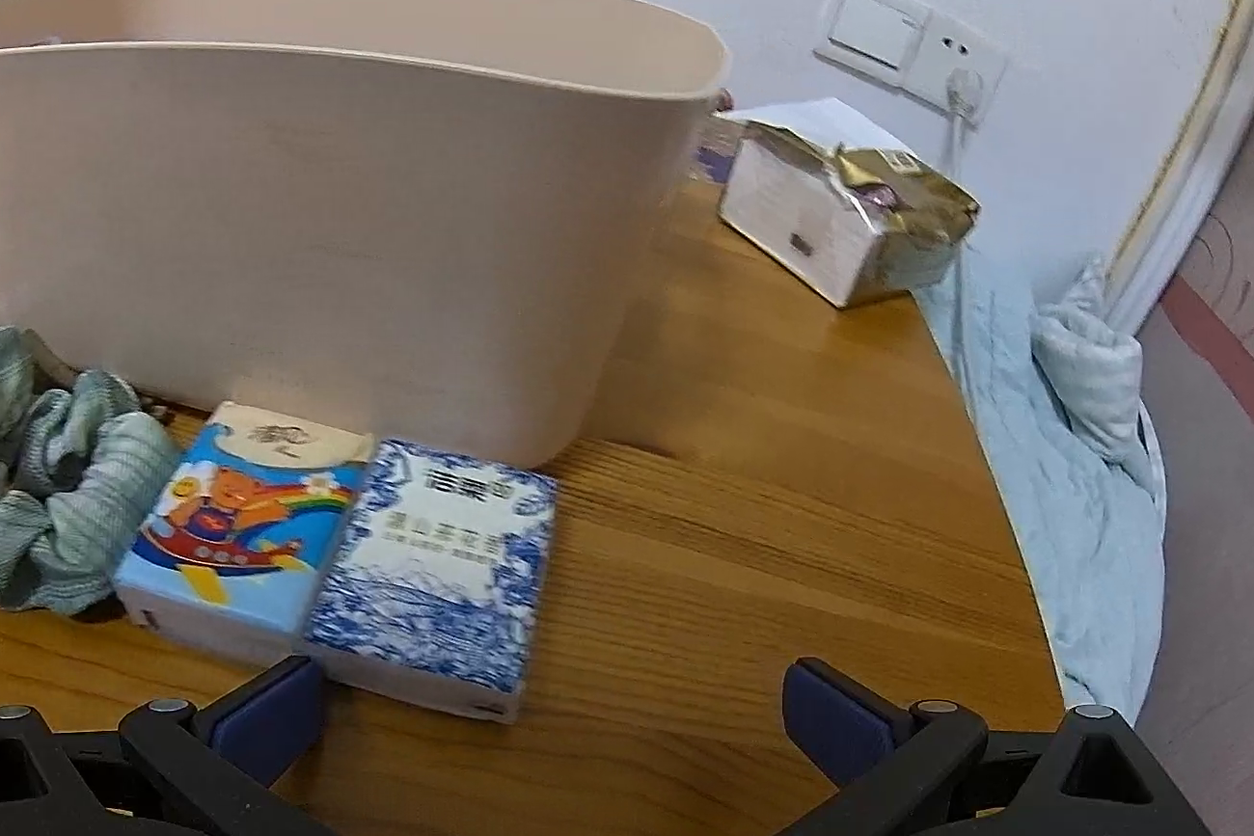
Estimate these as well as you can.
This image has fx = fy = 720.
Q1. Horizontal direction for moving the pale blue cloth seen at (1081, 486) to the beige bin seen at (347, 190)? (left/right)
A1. Left.

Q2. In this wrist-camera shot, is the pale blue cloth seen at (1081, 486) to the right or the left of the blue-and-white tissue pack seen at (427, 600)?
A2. Right.

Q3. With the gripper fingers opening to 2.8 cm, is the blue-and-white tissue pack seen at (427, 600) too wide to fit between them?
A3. Yes.

